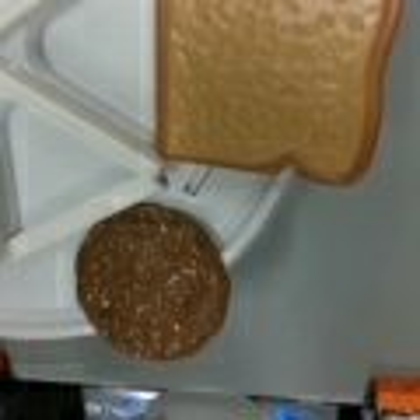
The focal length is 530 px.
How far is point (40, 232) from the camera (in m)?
0.235
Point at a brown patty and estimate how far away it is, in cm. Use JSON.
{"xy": [152, 285], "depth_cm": 23.7}
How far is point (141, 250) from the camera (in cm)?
23.4
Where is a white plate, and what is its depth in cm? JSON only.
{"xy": [103, 50], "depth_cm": 20.6}
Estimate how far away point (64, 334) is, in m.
0.256
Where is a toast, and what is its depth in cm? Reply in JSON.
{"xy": [250, 85], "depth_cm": 18.8}
